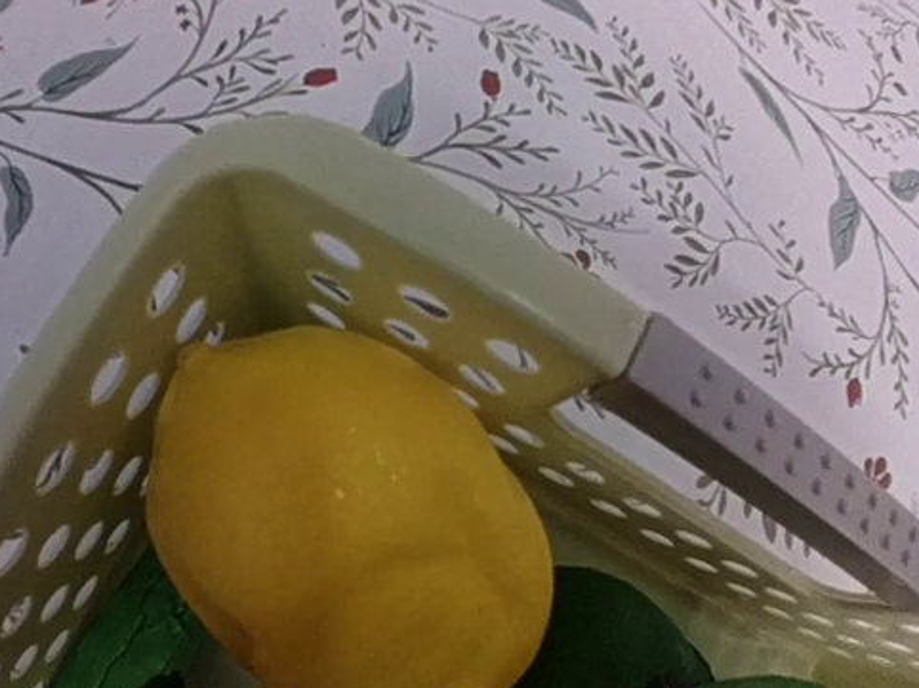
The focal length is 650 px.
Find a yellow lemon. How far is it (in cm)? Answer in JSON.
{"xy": [355, 538], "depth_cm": 8.6}
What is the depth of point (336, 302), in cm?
10.7
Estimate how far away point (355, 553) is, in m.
0.086
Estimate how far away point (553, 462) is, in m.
0.125
